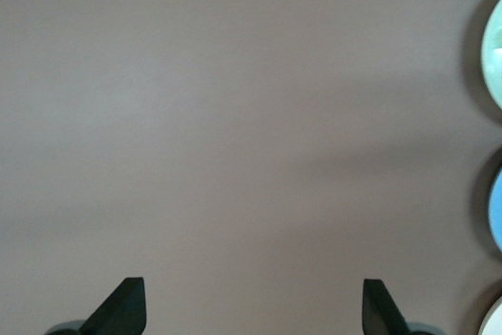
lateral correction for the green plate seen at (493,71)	right
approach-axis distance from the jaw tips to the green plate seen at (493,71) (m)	0.314
